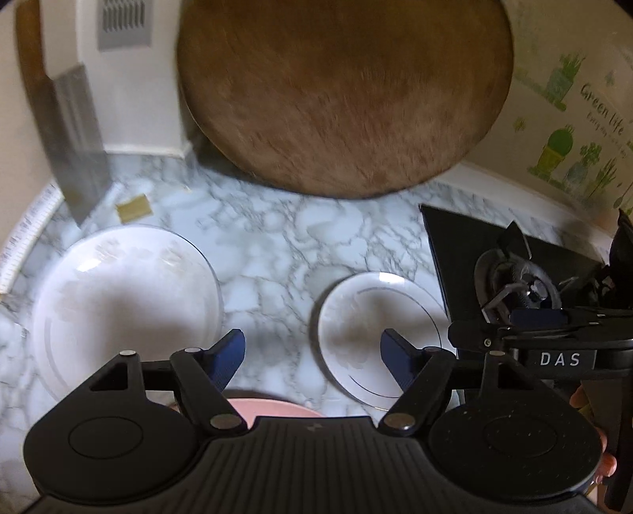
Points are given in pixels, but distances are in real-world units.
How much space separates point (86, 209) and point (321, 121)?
0.33m

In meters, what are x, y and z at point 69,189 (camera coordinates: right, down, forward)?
(-0.299, -0.091, 0.265)

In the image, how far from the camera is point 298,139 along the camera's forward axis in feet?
1.10

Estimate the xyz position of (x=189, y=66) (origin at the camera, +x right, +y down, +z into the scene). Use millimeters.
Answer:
(-131, -210, 244)

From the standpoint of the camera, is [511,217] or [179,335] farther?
[511,217]

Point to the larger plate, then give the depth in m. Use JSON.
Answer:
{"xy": [123, 301], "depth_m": 0.255}

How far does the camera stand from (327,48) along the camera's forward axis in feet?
0.79

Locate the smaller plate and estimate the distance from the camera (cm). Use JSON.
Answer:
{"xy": [372, 332], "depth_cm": 29.9}

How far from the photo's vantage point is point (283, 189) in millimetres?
407

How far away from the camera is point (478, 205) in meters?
0.52

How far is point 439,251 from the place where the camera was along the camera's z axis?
0.40 meters

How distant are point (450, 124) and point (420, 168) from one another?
78 mm

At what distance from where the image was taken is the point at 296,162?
1.199 feet

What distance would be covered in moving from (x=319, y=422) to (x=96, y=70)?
418 mm

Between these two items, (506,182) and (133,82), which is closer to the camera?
(133,82)

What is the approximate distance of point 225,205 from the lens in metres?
0.38

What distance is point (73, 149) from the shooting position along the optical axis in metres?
0.25

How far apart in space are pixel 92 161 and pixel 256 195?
241 mm

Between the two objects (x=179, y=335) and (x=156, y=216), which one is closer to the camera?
(x=179, y=335)
